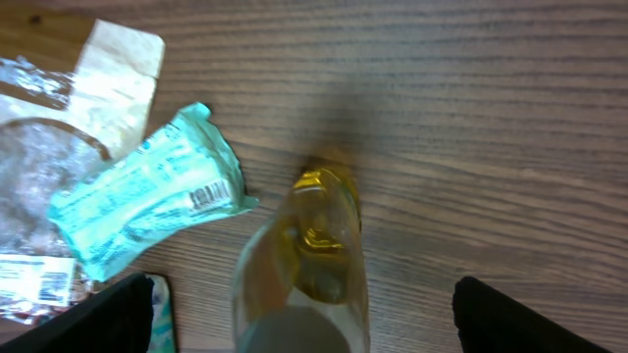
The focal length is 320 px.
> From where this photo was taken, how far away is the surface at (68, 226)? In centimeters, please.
Close to 19.9 centimeters.
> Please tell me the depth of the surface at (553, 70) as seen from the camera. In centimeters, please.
19.0 centimeters, roughly.
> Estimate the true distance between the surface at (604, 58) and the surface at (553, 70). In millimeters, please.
It comes to 28 millimeters.
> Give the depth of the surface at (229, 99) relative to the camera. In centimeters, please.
It's 21.3 centimeters away.
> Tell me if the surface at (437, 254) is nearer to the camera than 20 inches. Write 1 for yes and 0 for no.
1
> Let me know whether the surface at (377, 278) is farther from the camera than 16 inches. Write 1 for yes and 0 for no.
0
